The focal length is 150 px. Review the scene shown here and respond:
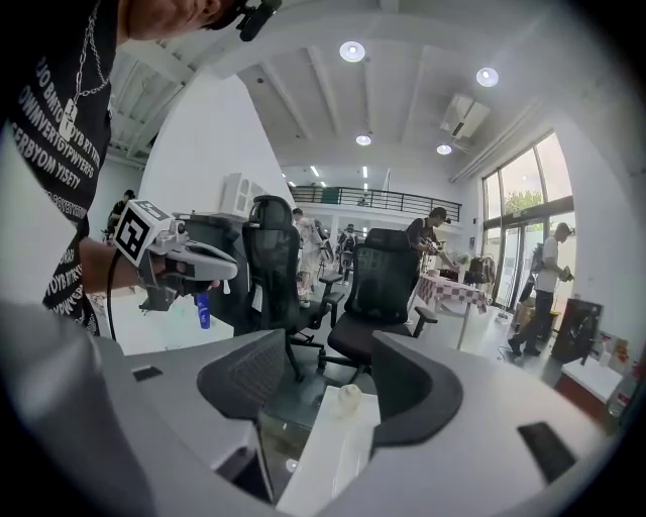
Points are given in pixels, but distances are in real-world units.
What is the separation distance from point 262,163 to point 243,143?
64.6 centimetres

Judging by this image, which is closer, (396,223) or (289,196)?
(289,196)

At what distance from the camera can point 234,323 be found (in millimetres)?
1044

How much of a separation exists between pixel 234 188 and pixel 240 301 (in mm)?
1909

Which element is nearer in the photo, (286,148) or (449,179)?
(449,179)

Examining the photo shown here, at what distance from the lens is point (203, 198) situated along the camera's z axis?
1.78 metres

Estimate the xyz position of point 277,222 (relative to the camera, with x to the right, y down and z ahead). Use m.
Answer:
(-0.249, -0.179, 0.760)

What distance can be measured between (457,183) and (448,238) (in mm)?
2473

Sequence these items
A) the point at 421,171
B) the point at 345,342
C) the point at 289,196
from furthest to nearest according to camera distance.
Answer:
the point at 421,171 > the point at 289,196 > the point at 345,342

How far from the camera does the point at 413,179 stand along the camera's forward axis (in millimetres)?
5575

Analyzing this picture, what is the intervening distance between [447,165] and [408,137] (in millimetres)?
2115

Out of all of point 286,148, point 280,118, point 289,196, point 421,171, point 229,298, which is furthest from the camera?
point 286,148

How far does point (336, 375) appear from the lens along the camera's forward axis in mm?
986

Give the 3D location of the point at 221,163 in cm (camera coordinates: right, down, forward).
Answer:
(-162.5, -147.7, 189.5)

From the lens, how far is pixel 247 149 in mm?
2336

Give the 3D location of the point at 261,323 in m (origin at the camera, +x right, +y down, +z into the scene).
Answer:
(-0.379, 0.401, 0.835)

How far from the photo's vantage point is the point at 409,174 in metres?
5.61

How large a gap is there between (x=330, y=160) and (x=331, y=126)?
148.2 centimetres

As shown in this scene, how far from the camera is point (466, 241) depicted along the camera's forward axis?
4437 mm

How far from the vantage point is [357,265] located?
47.69 inches

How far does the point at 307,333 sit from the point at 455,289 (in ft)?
4.96

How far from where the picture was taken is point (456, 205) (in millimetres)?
4996
